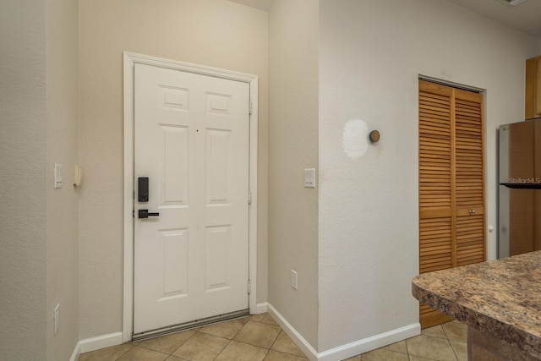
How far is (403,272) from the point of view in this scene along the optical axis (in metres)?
1.90

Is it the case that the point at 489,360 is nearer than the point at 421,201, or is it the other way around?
the point at 489,360

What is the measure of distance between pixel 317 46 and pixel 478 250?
227cm

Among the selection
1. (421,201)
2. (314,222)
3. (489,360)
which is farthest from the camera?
(421,201)

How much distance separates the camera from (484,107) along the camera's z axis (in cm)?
233

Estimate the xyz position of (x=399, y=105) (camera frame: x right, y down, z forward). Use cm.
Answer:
(96, -56, 189)

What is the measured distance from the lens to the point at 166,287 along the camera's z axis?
196cm

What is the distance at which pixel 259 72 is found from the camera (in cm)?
228

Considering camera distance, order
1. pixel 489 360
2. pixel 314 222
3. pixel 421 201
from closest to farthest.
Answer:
pixel 489 360 < pixel 314 222 < pixel 421 201

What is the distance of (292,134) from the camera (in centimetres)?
194

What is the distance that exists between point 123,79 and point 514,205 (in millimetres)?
3433

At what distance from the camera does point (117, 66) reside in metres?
1.83

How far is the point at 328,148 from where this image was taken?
1.66 metres

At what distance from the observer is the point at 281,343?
72.6 inches

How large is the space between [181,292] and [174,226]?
1.74ft

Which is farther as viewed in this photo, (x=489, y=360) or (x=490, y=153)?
(x=490, y=153)

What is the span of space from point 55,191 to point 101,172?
497mm

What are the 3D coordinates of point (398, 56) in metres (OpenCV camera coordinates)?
(0.95, -0.92, 1.88)

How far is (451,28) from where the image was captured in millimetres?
2125

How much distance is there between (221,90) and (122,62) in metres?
0.74

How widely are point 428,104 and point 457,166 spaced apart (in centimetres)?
61

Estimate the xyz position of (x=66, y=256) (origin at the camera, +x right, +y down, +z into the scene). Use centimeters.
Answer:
(-121, 45, 149)
